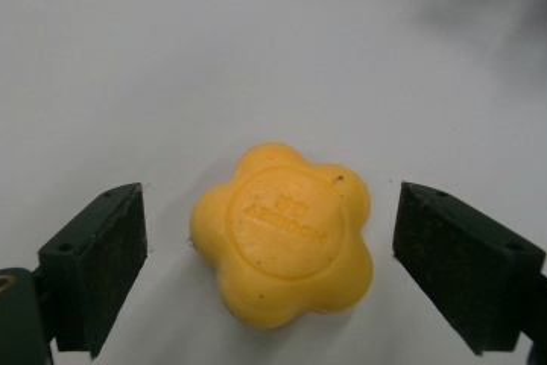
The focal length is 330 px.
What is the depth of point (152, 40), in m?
0.190
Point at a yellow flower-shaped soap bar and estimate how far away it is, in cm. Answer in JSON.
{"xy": [277, 222], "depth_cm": 10.9}
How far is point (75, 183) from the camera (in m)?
0.155
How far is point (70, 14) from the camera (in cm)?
20.1
